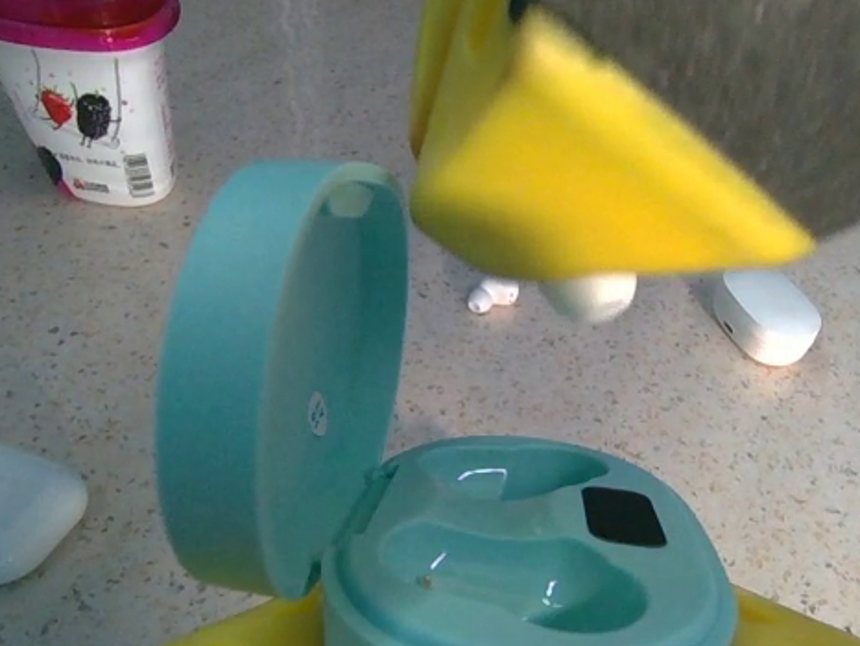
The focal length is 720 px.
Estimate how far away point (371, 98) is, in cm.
50.7
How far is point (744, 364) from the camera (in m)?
0.36
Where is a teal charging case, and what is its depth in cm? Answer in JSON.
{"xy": [528, 600], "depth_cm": 6.8}
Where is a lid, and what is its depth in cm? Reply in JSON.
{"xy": [316, 333], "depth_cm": 7.9}
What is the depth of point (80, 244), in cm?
35.8
